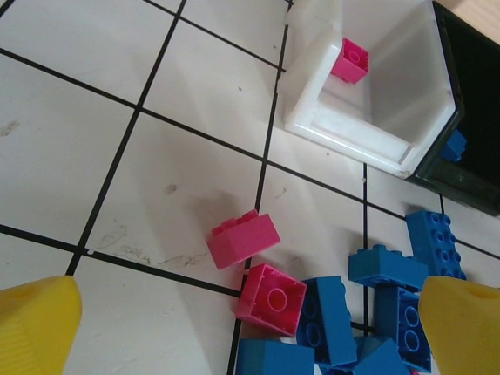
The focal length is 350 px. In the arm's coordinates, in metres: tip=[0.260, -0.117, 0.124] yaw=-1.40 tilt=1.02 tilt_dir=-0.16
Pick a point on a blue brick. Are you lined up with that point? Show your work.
Blue brick: pixel (374, 266)
Spot straight below the gripper: (147, 317)
Error right in the picture ≈ 0.144 m
Error up in the picture ≈ 0.036 m
Picture right, in the arm's axes = (cos(yaw), sin(yaw)) = (cos(-1.40), sin(-1.40)) = (0.170, -0.985)
Picture up, in the arm's axes = (-sin(yaw), cos(yaw)) = (0.985, 0.170)
Move = error right · picture right + error up · picture up = 0.144 · (0.170, -0.985) + 0.036 · (0.985, 0.170) = (0.060, -0.136) m
Goal = tip + move = (0.260, -0.117) + (0.060, -0.136) = (0.320, -0.253) m
Distance to move = √(0.060² + (-0.136)²) = 0.149 m
Lined up (within 0.02 m)? 0.149 ≥ 0.02, so no
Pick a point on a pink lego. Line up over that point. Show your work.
Pink lego: pixel (272, 298)
Spot straight below the gripper: (147, 317)
Error right in the picture ≈ 0.068 m
Error up in the picture ≈ 0.012 m
Picture right, in the arm's axes = (cos(yaw), sin(yaw)) = (cos(-1.40), sin(-1.40)) = (0.170, -0.985)
Picture up, in the arm's axes = (-sin(yaw), cos(yaw)) = (0.985, 0.170)
Move = error right · picture right + error up · picture up = 0.068 · (0.170, -0.985) + 0.012 · (0.985, 0.170) = (0.023, -0.065) m
Goal = tip + move = (0.260, -0.117) + (0.023, -0.065) = (0.283, -0.182) m
Distance to move = √(0.023² + (-0.065)²) = 0.069 m
Lined up before the move (within 0.02 m)? 0.069 ≥ 0.02, so no
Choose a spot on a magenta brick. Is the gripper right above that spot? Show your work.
Magenta brick: pixel (353, 61)
Spot straight below the gripper: (147, 317)
Error right in the picture ≈ 0.159 m
Error up in the picture ≈ 0.230 m
Picture right, in the arm's axes = (cos(yaw), sin(yaw)) = (cos(-1.40), sin(-1.40)) = (0.170, -0.985)
Picture up, in the arm's axes = (-sin(yaw), cos(yaw)) = (0.985, 0.170)
Move = error right · picture right + error up · picture up = 0.159 · (0.170, -0.985) + 0.230 · (0.985, 0.170) = (0.254, -0.118) m
Goal = tip + move = (0.260, -0.117) + (0.254, -0.118) = (0.514, -0.235) m
Distance to move = √(0.254² + (-0.118)²) = 0.280 m
Lined up (within 0.02 m)? 0.280 ≥ 0.02, so no
